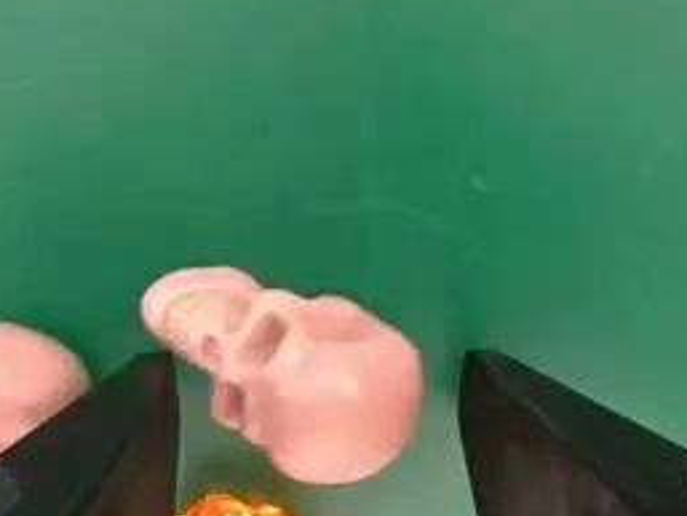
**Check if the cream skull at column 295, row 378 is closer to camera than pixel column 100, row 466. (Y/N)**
N

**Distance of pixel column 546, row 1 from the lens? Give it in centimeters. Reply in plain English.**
About 9.5 cm.

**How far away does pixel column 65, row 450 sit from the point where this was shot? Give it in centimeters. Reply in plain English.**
It's about 7.5 cm away.

